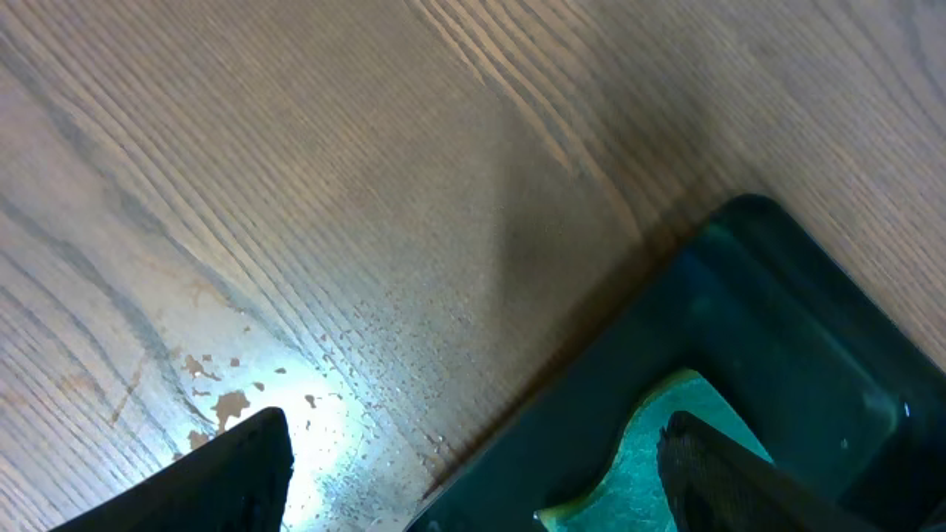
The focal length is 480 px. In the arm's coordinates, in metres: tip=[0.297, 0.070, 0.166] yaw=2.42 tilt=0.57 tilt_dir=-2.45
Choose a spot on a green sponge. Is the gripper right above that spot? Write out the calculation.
Green sponge: pixel (623, 507)
Where the gripper would land: (442, 359)
Offset right in the image ≈ 0.093 m
Offset up in the image ≈ -0.073 m
Image right, in the arm's axes = (cos(yaw), sin(yaw)) = (cos(2.42), sin(2.42)) = (-0.751, 0.661)
Image up, in the arm's axes = (-sin(yaw), cos(yaw)) = (-0.661, -0.751)
Move = offset right × image right + offset up × image up = 0.093 × (-0.751, 0.661) + (-0.073) × (-0.661, -0.751) = (-0.022, 0.116) m
Target = tip + move = (0.297, 0.070) + (-0.022, 0.116) = (0.275, 0.186) m
Distance to move = √((-0.022)² + 0.116²) = 0.118 m
Lined up (within 0.02 m)? 0.118 ≥ 0.02, so no
